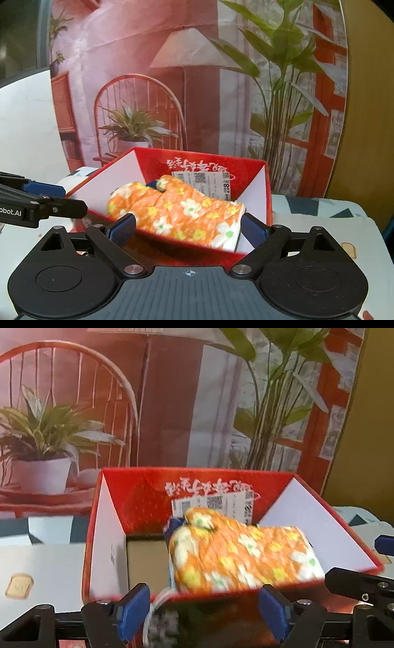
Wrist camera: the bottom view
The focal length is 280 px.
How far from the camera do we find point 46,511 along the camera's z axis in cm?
59.1

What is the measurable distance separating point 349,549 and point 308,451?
417 mm

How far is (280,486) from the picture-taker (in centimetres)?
44.1

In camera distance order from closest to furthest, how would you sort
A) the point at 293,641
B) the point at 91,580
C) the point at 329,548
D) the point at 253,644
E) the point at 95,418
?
the point at 293,641 < the point at 91,580 < the point at 253,644 < the point at 329,548 < the point at 95,418

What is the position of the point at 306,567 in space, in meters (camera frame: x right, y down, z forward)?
(0.139, 0.097, 0.315)

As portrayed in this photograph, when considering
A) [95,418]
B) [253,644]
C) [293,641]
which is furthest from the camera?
[95,418]

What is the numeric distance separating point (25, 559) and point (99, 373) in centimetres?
36.5

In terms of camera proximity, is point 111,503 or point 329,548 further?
point 111,503

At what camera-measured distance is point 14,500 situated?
1.824ft

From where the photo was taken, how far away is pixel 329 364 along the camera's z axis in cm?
55.9

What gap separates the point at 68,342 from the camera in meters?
0.432

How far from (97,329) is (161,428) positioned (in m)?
0.252

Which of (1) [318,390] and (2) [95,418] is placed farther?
(1) [318,390]

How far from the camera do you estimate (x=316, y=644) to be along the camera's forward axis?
0.208ft

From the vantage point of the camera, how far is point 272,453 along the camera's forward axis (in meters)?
0.651

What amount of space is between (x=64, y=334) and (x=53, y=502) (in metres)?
0.377

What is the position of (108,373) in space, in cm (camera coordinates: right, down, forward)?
(-17.1, -22.8, 48.5)

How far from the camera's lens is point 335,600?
0.232 meters

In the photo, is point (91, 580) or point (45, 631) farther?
point (91, 580)

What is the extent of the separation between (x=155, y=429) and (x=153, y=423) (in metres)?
0.016

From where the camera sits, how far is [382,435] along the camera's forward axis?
607 millimetres

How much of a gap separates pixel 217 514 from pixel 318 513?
153 mm

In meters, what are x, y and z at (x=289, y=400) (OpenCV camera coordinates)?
(0.211, -0.207, 0.590)
